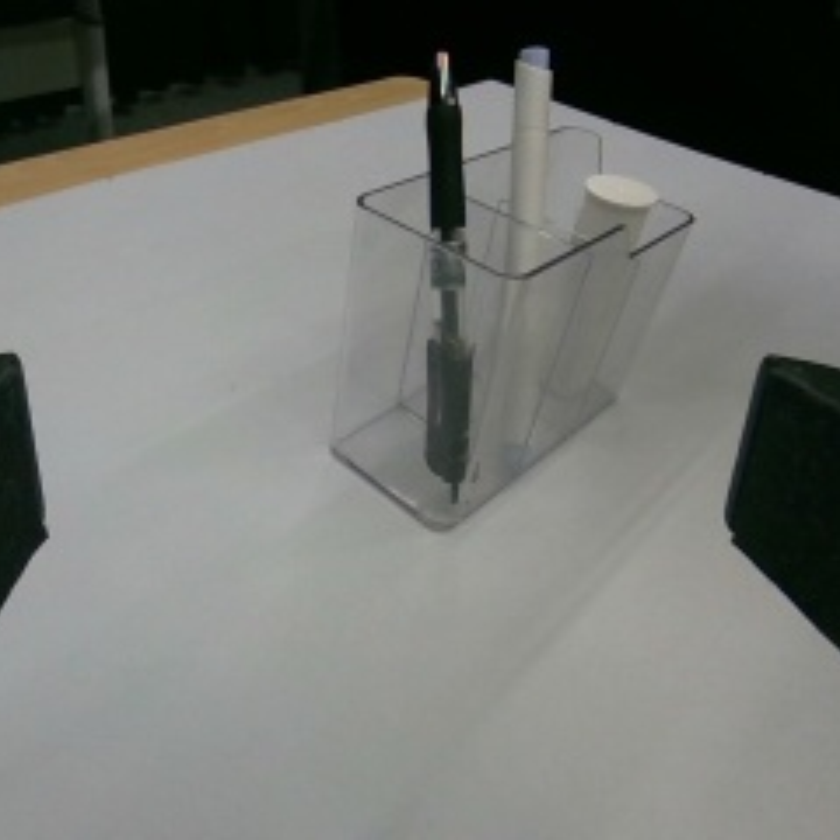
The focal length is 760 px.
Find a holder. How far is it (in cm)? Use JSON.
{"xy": [561, 288], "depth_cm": 22.3}
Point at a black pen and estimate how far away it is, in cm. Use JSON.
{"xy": [449, 351], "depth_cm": 22.7}
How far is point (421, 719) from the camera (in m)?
0.214
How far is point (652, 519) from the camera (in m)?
0.280
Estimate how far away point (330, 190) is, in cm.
48.2
